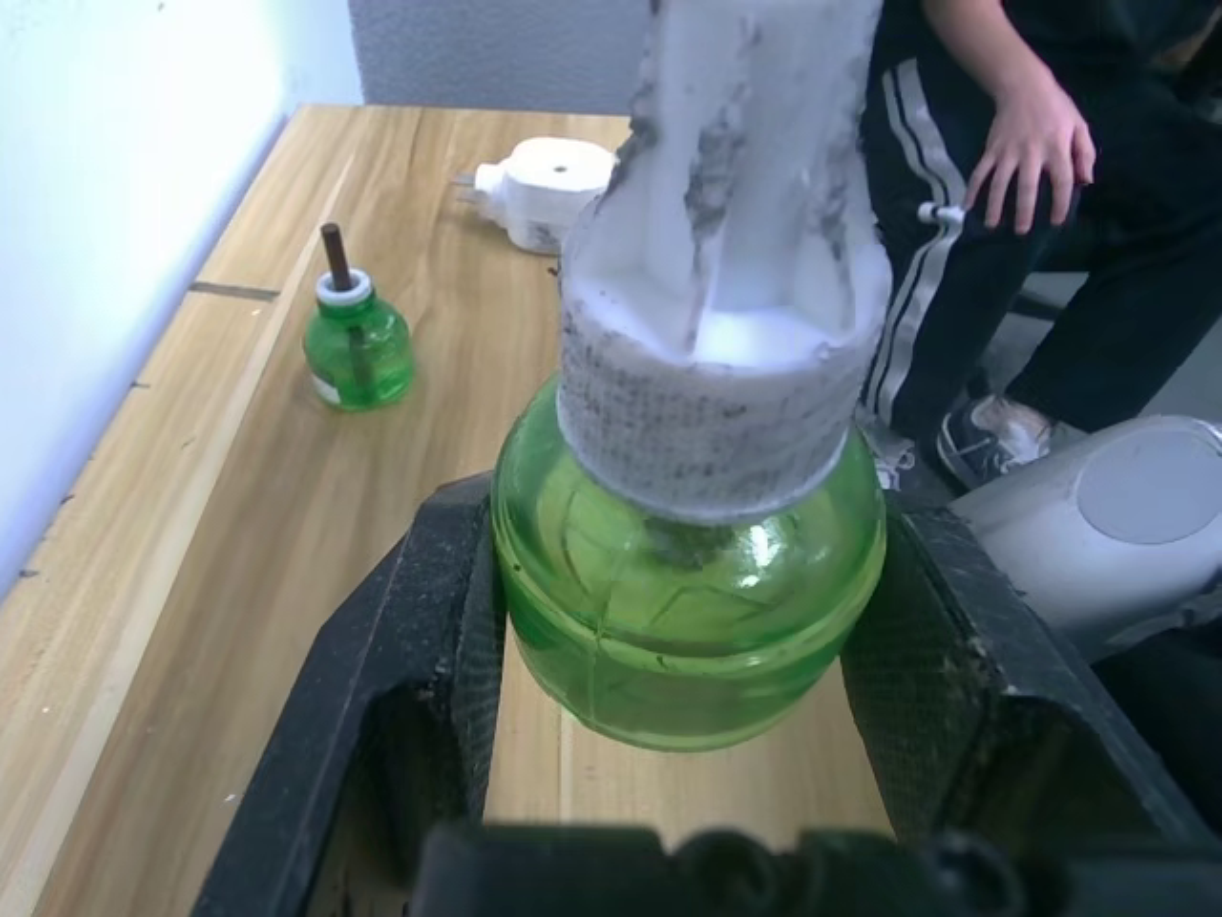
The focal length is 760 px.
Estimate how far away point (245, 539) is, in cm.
26.6
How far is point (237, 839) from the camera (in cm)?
5.5
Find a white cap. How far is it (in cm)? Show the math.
Pixel: (730, 411)
Edges: (562, 262), (886, 262)
Apparent span = 886 − 562 = 324 px
True span ≈ 2.6 cm
Distance from the camera = focal length × true span ÷ apparent span = 760 × 2.6 ÷ 324 = 6.1 cm
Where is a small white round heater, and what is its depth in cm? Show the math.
Pixel: (550, 191)
Edges: (501, 225), (564, 138)
Apparent span = √((564 − 501)² + (225 − 138)²) = 107 px
True span ≈ 5.6 cm
Distance from the camera = focal length × true span ÷ apparent span = 760 × 5.6 ÷ 107 = 39.8 cm
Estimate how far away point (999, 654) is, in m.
0.062
